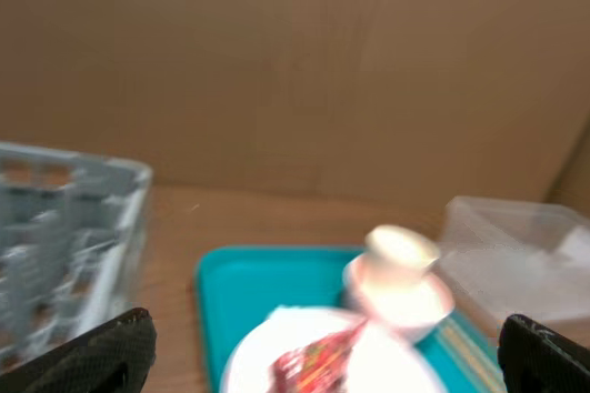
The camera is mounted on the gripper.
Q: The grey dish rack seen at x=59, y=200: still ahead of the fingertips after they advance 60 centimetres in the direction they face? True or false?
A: false
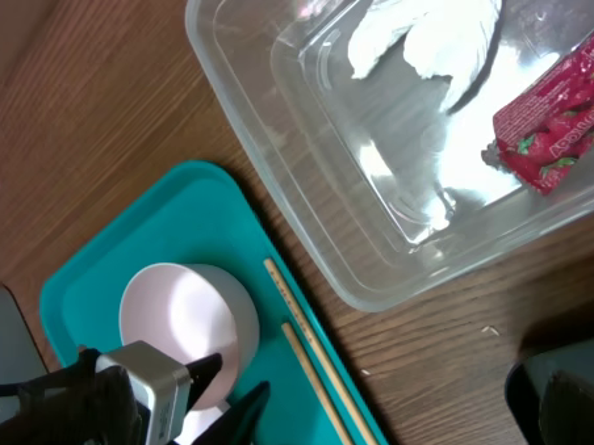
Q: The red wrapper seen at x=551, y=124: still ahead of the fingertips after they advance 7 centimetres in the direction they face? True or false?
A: true
